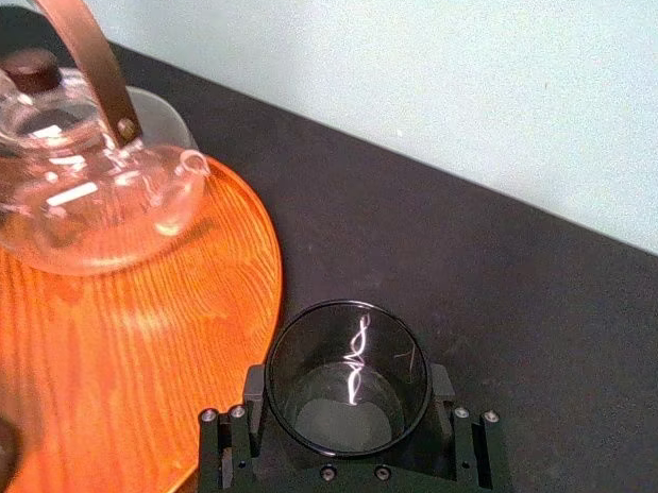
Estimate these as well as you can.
Input: Is it the point at (302, 214) or the point at (114, 130) that's closer to the camera?
Output: the point at (114, 130)
Input: Please tell me the depth of the point at (186, 417) as seen from the camera.
Output: 8.5 inches
Input: Work out which of the point at (529, 476) and the point at (37, 269) is closer to the camera.
Output: the point at (529, 476)
Input: Give the 3D distance separating the point at (529, 476) and the point at (627, 129).
Output: 8.4 inches
Input: How far away from the viewer does the point at (197, 240) sit?
Output: 11.9 inches
